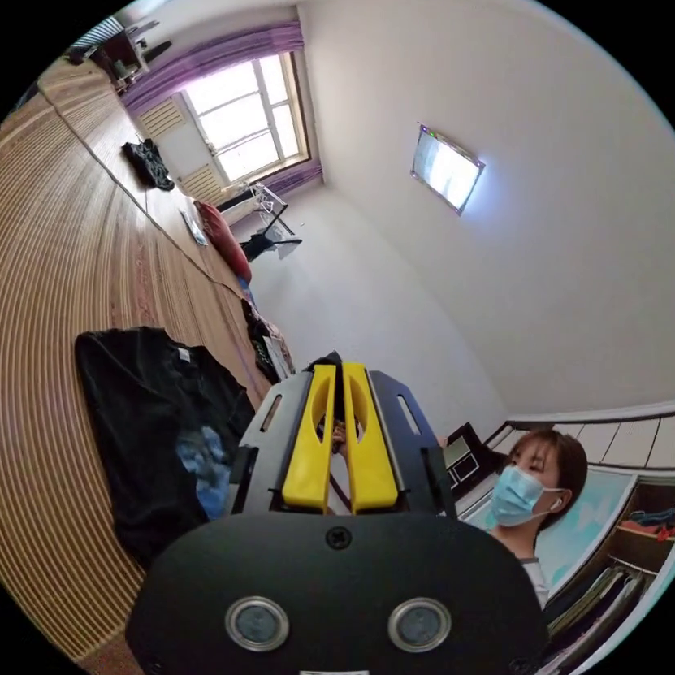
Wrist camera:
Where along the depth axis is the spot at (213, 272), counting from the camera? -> 1.61 meters.
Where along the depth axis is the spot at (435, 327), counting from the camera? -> 4.46 meters.
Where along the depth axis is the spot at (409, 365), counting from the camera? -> 4.31 meters.
